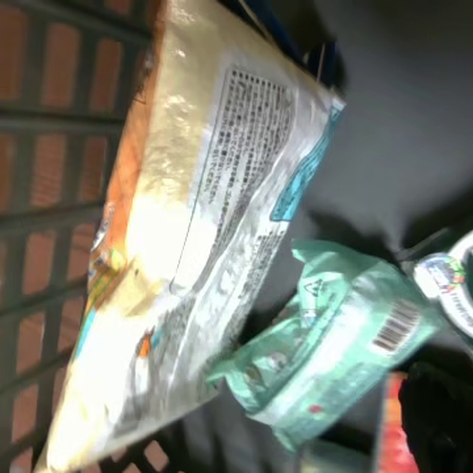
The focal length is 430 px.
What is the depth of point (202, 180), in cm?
15.5
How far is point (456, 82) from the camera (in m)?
0.19
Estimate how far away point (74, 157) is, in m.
0.16
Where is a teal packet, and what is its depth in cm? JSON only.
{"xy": [359, 319], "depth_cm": 19.3}
